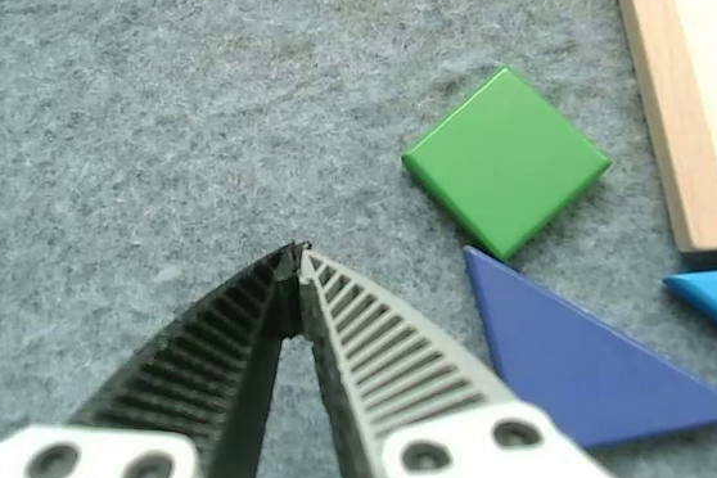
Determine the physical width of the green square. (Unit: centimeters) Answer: 3.5 cm
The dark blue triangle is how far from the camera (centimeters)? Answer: 12.4 cm
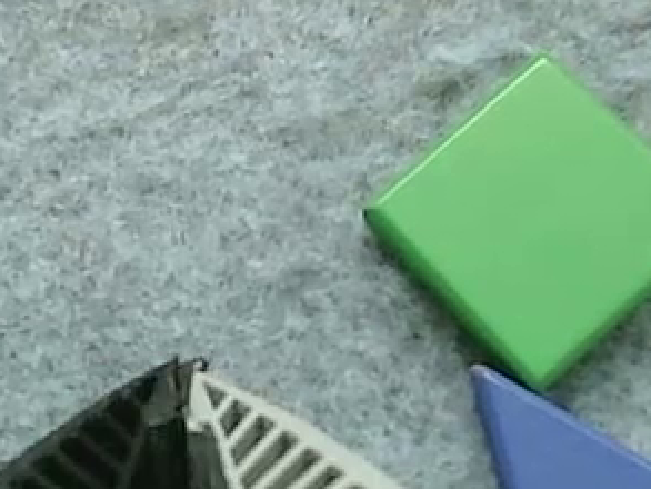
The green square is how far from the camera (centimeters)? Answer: 13.7 cm
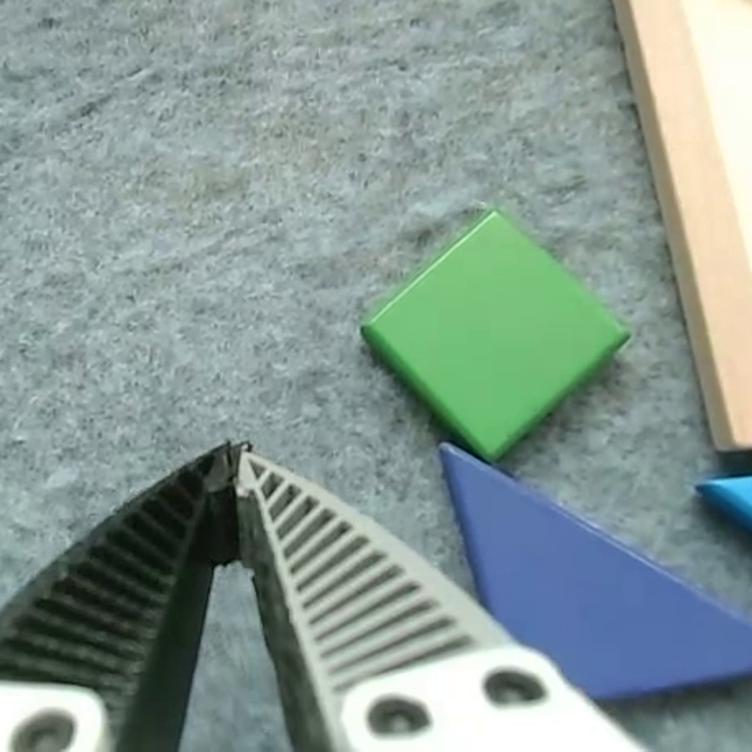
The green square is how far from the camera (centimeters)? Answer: 13.6 cm
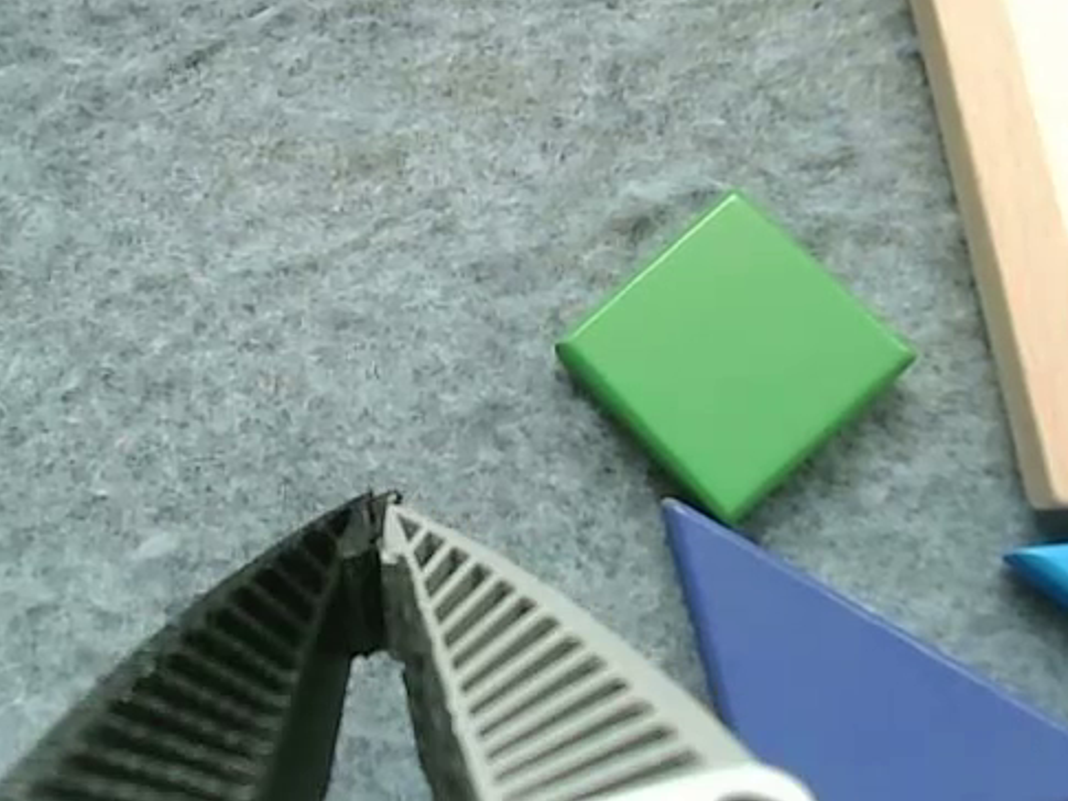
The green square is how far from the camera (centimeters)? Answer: 13.7 cm
